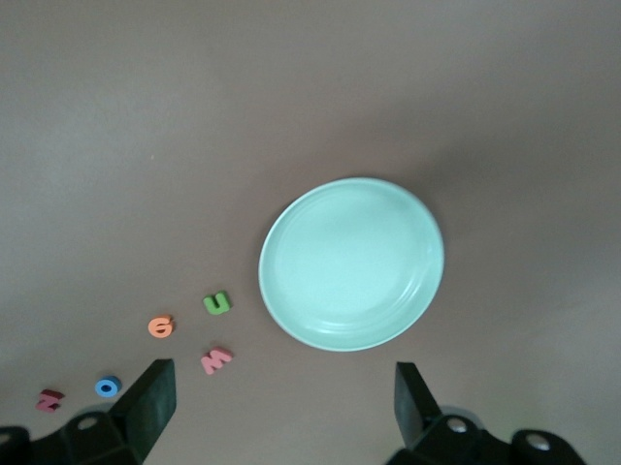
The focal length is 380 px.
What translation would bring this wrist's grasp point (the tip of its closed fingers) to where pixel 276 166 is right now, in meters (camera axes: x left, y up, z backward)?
(0.027, 0.129, -0.219)

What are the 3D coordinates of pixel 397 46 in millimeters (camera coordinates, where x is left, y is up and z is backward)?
(-81, 180, -357)

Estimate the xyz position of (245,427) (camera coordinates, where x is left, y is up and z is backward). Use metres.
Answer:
(0.087, -0.252, -0.484)

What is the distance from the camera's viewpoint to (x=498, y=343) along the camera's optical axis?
1.559 ft

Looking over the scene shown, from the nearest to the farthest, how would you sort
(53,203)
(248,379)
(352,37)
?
(352,37)
(53,203)
(248,379)

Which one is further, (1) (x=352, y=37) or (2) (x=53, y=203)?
(2) (x=53, y=203)

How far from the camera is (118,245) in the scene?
39.4 cm

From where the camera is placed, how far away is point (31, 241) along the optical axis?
38.5cm

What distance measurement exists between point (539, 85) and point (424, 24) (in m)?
0.14

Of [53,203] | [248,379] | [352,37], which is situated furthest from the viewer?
[248,379]

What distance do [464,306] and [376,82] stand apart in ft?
0.92

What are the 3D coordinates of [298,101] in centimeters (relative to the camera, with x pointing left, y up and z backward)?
(1.4, 12.9, -36.5)

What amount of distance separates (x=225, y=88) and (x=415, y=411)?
329mm

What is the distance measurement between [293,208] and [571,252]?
33.6 centimetres

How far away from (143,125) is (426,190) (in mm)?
295

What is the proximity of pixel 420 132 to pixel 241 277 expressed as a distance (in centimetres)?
24.6

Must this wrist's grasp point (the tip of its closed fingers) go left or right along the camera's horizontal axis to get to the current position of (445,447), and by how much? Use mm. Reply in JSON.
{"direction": "right", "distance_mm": 45}

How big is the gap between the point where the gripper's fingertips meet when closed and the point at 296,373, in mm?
321

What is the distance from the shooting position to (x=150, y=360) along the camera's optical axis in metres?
0.44

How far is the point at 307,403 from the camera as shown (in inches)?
18.89

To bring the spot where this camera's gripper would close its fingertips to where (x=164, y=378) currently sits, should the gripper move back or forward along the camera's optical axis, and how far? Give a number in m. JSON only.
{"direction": "back", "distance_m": 0.024}

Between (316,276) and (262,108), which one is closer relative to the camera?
(262,108)

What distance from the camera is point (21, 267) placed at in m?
0.39

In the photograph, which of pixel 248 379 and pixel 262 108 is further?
pixel 248 379

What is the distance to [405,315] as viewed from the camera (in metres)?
0.43

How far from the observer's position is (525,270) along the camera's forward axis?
17.50 inches

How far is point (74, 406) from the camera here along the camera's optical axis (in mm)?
452
